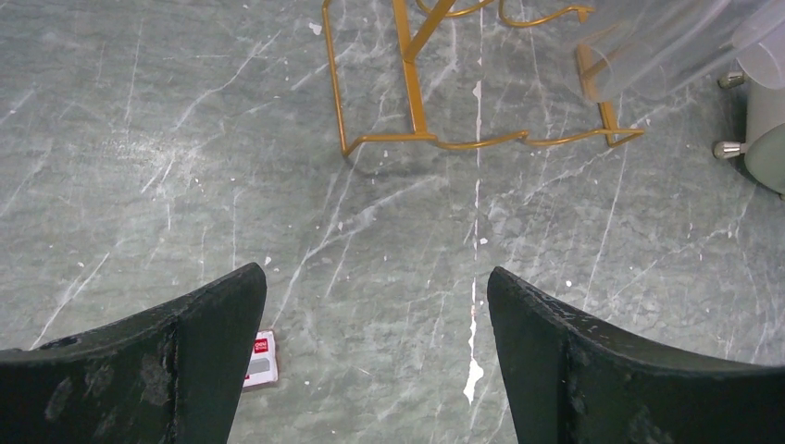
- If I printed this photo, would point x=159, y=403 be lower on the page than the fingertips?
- yes
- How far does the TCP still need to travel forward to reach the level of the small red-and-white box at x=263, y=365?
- 2.2 centimetres
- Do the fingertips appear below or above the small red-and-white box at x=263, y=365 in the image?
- above
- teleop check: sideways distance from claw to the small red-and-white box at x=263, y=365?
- left 8.8 centimetres
